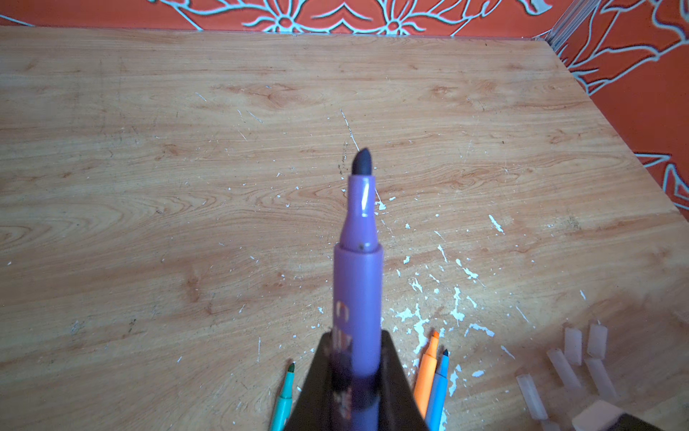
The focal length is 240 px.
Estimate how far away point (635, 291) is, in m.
0.35
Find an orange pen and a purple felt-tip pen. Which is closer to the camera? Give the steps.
Orange pen: pixel (427, 370), depth: about 25.6 cm
Purple felt-tip pen: pixel (357, 288), depth: about 6.7 cm
Compare the depths: 6.7 < 25.6
Closer: purple felt-tip pen
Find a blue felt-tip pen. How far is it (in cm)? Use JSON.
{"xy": [436, 401], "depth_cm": 24.4}
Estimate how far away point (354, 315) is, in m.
0.07
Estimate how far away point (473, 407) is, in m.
0.26
